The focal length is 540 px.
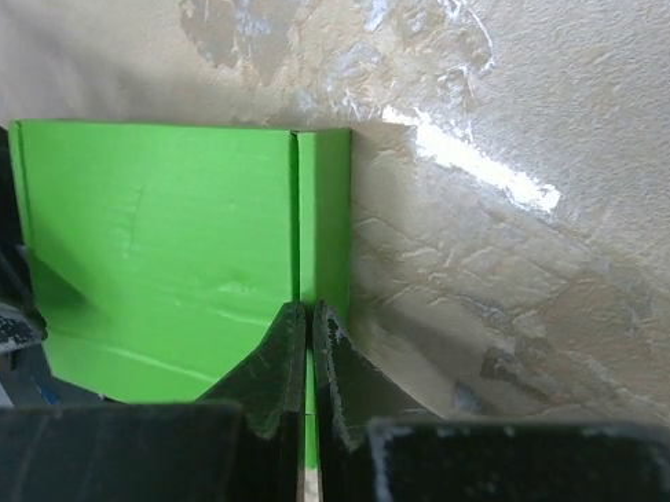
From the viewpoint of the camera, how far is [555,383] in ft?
0.424

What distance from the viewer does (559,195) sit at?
12.0 centimetres

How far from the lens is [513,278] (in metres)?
0.131

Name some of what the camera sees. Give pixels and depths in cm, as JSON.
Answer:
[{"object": "paper box", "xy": [168, 239], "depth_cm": 16.8}]

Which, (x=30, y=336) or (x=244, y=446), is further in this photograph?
(x=30, y=336)

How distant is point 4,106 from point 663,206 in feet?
1.239

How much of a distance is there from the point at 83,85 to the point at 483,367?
0.232 metres

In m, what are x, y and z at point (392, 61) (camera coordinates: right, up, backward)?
(0.015, 0.050, -0.142)

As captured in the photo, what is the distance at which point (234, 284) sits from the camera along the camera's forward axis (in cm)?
15.8

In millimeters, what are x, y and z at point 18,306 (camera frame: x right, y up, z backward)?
(-103, -18, -172)

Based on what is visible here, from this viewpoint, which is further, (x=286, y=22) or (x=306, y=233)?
(x=286, y=22)

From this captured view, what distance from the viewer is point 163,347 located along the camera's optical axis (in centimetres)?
18.0

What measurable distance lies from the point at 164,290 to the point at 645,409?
0.136 meters

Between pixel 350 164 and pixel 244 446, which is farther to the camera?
pixel 350 164

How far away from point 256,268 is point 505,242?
0.067 meters

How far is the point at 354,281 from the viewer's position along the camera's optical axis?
0.166 metres

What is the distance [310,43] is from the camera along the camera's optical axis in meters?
0.159

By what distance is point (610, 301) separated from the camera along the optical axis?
0.117 meters
